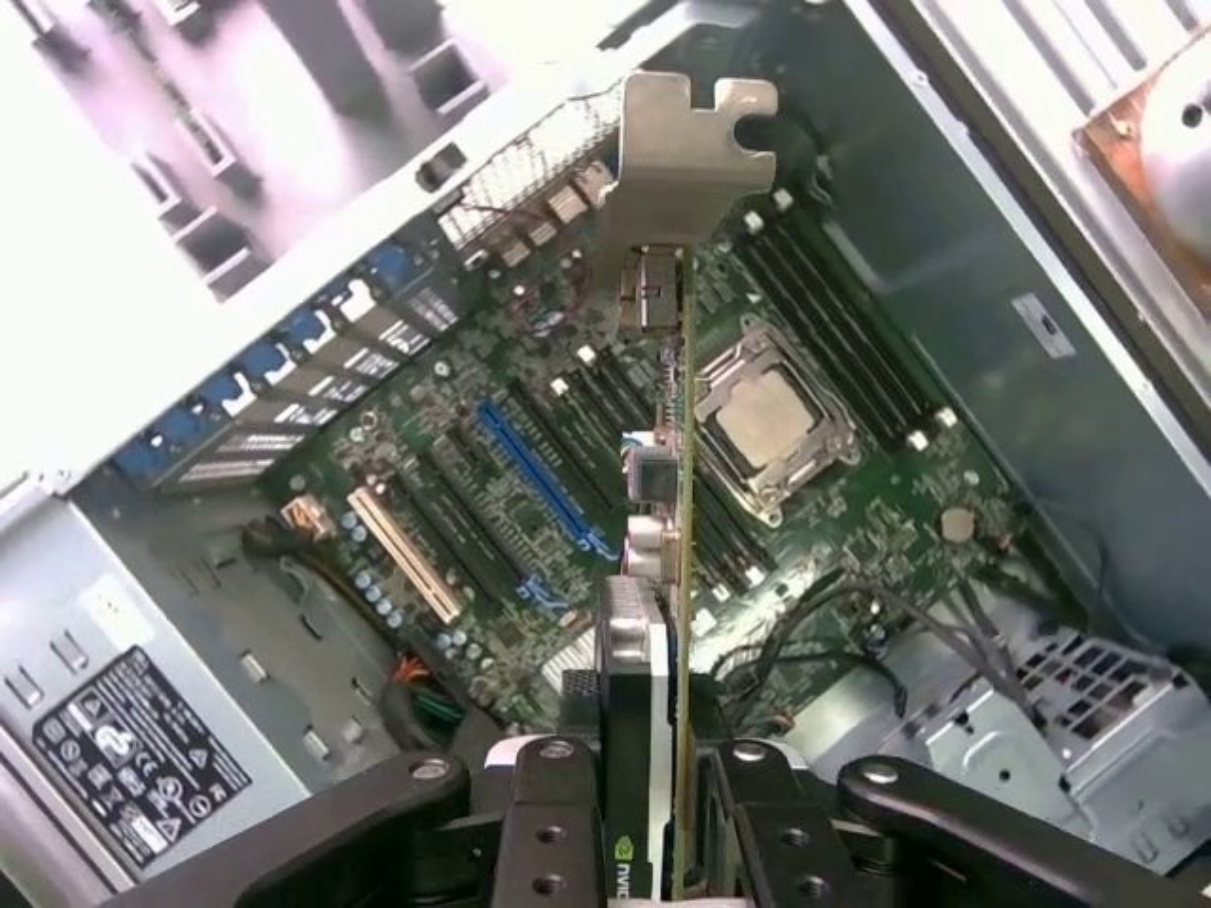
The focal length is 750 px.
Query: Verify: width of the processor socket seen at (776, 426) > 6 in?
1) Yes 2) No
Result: 2
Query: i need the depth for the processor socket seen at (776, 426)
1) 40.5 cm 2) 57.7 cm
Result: 1
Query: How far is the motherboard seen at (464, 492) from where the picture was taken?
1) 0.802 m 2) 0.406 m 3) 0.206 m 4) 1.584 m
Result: 2
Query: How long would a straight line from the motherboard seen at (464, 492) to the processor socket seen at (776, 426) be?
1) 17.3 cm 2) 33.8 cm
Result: 1
